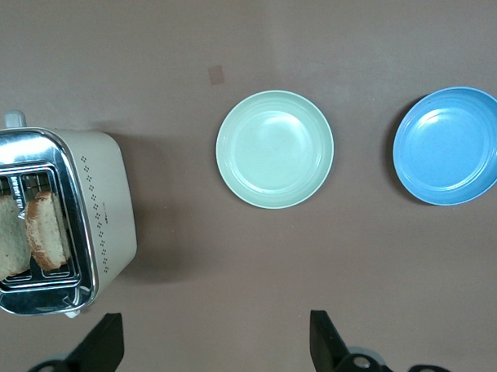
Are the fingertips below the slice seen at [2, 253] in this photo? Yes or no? Yes.
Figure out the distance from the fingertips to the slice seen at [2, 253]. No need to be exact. Approximately 37 centimetres.
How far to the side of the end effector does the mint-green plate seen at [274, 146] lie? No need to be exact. Right: 7 centimetres.
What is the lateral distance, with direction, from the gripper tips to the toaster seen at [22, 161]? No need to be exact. Left: 26 centimetres.
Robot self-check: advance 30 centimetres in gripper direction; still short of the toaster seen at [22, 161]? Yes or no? No.
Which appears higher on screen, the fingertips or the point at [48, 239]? The point at [48, 239].
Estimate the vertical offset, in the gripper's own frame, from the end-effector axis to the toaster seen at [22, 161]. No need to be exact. Up: 9 centimetres.
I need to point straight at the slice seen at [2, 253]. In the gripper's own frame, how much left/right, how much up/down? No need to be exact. Left: 29 centimetres, then down: 3 centimetres.
